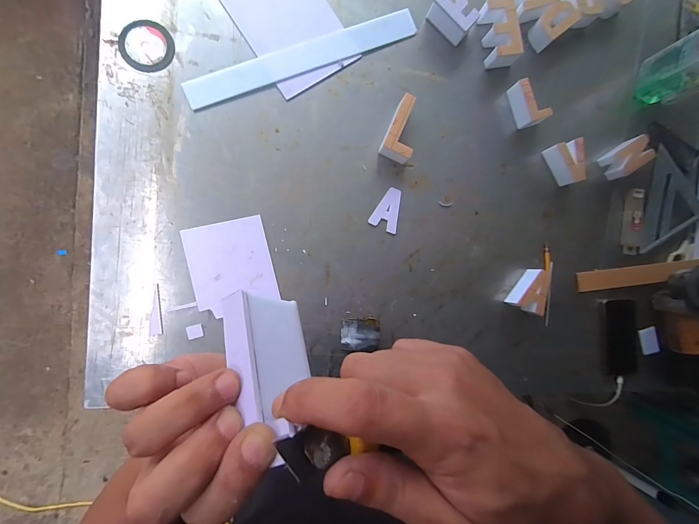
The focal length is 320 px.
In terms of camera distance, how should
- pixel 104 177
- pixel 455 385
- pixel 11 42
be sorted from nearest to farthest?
pixel 455 385
pixel 104 177
pixel 11 42

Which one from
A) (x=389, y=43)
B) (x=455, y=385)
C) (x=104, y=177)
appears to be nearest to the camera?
(x=455, y=385)

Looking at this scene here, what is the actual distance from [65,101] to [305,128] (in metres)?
1.284

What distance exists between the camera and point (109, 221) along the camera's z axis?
556 millimetres

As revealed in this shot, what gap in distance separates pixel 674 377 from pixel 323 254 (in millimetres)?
781

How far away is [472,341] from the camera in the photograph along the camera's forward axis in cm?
64.1

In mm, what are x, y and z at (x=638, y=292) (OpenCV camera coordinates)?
(668, 70, 748)

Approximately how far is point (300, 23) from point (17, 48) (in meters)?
1.402

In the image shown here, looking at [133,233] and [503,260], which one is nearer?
[133,233]

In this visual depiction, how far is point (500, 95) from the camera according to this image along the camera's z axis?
68.6 cm

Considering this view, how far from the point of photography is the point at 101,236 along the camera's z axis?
55.4 cm

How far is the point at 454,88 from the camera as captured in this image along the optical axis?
658mm

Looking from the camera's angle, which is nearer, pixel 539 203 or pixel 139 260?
pixel 139 260

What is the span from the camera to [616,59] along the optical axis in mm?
762

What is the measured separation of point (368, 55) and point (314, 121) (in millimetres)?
171

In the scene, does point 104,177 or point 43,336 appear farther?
point 43,336

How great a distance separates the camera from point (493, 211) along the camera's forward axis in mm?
667

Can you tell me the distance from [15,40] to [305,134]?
4.914ft

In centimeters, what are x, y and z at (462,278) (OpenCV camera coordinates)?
(22.7, 3.4, 65.0)

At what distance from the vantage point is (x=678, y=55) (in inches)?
26.65

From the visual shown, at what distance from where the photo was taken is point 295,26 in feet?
2.011

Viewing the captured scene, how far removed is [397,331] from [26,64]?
5.718ft

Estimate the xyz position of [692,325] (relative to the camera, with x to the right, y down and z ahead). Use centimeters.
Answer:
(69.3, 12.8, 65.3)
